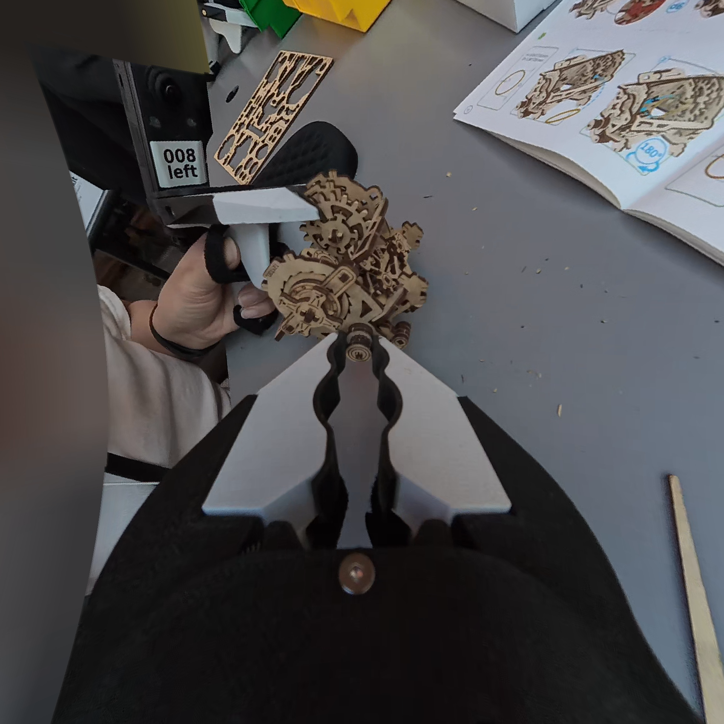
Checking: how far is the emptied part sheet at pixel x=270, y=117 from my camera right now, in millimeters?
405 mm.
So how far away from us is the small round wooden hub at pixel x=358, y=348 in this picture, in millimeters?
139 mm.
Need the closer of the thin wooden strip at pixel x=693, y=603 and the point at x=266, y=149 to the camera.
The thin wooden strip at pixel x=693, y=603.
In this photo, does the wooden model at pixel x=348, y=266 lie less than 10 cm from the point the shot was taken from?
No.
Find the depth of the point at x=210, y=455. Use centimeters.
7.6 cm.
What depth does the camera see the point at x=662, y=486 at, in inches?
4.6 in.
